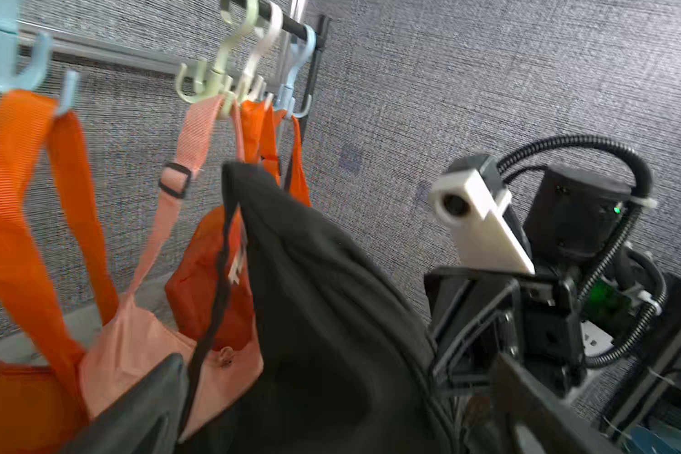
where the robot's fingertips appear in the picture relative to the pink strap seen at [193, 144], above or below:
below
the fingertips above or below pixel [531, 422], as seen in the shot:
above
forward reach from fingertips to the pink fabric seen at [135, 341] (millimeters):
161
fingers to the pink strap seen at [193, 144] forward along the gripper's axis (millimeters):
241
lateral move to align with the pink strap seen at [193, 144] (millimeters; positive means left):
143
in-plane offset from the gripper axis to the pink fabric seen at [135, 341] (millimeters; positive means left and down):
(209, 189)
